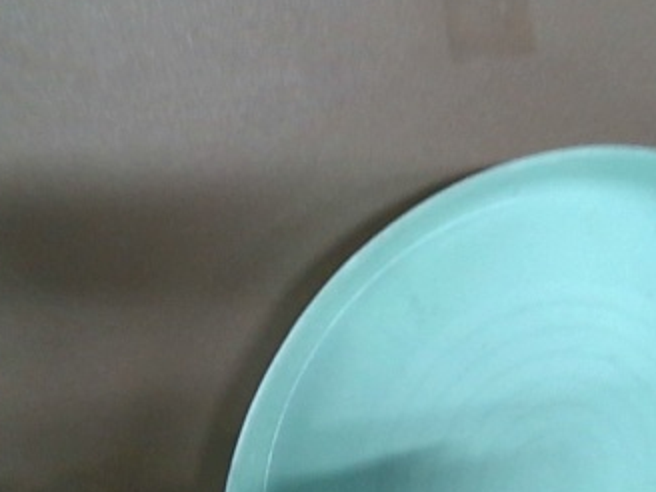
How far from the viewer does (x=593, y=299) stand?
0.205 m

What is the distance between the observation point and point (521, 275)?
199 mm

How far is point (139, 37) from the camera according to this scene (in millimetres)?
172

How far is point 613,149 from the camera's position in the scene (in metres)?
0.191

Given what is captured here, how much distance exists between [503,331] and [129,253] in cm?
9.6

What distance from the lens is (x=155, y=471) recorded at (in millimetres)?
189

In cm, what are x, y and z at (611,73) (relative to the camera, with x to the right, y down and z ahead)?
(7.5, -4.6, 20.0)

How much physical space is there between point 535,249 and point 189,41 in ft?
0.327

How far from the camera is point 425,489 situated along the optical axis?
203 millimetres

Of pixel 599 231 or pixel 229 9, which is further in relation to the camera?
pixel 599 231

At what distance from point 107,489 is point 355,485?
0.061m

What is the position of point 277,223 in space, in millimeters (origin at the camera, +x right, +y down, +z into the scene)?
(-12, -6, 186)

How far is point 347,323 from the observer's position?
7.46 inches

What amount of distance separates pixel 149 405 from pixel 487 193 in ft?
0.316

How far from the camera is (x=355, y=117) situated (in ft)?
0.611

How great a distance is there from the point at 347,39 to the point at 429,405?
94 mm

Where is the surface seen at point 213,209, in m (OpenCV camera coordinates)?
(-0.027, -0.009, 0.182)

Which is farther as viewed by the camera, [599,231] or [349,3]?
[599,231]

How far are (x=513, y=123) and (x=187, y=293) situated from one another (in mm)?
92

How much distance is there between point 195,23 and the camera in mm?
174
